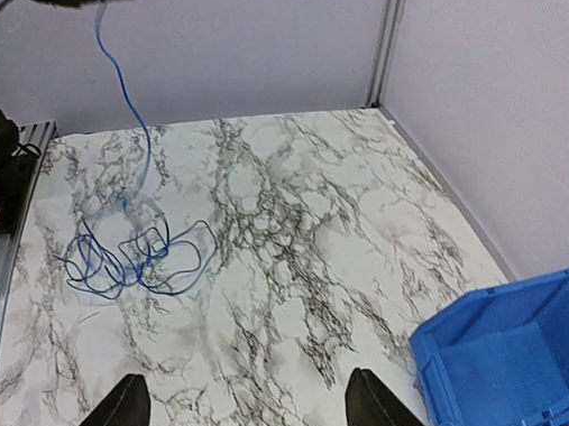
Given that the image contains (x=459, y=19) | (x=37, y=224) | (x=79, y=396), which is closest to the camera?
(x=79, y=396)

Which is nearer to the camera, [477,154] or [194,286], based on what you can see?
[194,286]

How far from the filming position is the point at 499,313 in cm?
40.0

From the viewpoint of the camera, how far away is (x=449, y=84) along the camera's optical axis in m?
0.63

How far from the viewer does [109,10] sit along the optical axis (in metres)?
0.59

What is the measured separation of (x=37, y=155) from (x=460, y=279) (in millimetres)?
742

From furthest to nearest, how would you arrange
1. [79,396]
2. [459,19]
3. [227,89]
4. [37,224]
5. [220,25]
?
[227,89]
[220,25]
[459,19]
[37,224]
[79,396]

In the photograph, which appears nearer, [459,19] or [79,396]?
[79,396]

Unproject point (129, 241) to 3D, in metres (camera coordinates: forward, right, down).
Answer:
(0.506, -0.213, 0.041)

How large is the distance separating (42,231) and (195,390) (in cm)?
33.5

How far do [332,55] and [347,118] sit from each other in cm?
14.3

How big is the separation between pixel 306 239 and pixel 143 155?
1.073 ft

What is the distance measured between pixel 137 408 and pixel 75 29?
2.396 feet

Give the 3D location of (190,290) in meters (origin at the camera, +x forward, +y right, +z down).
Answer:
(0.464, -0.115, 0.097)

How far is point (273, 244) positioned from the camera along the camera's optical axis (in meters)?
0.53

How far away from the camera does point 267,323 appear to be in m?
0.45

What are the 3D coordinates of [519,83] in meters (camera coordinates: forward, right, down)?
(0.477, 0.348, -0.183)

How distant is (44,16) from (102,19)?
116 mm

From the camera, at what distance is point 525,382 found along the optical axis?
0.40 m

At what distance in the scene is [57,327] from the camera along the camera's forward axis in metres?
0.40

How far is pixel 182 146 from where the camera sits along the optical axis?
67.1 cm

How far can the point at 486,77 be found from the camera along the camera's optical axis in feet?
1.77

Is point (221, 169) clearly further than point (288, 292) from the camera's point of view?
Yes
